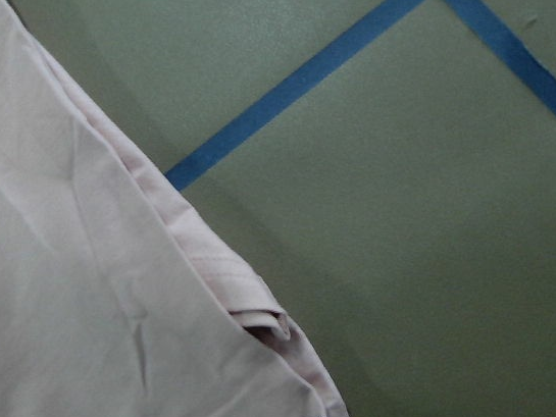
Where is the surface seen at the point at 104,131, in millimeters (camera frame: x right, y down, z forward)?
(-69, -31, 188)

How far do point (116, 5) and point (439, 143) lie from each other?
150 mm

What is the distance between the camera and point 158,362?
0.559 feet

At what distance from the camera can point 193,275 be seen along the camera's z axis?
0.17 metres

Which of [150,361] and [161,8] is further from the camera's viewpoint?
[161,8]

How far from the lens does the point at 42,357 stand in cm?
18.2

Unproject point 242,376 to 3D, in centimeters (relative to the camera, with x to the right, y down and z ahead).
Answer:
(-1.2, 5.7, 16.2)

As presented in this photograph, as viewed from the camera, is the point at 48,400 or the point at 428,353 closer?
the point at 428,353

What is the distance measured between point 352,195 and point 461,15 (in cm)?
7.9

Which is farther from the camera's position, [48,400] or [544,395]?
[48,400]

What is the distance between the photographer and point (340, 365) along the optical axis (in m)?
0.17

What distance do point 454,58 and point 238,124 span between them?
3.35 inches

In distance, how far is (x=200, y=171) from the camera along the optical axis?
187 millimetres

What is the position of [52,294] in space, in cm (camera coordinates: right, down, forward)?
(-8.6, 3.3, 18.2)

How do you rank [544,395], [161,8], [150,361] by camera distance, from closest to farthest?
1. [544,395]
2. [150,361]
3. [161,8]

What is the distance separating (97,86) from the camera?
0.20 metres

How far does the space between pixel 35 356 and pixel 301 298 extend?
0.344 feet

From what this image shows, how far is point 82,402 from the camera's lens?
0.18 meters

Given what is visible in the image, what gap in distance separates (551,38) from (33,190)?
0.666 ft

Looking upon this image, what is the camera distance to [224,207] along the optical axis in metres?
0.18

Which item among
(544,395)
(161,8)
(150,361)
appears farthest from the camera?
(161,8)

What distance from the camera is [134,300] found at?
0.17 meters
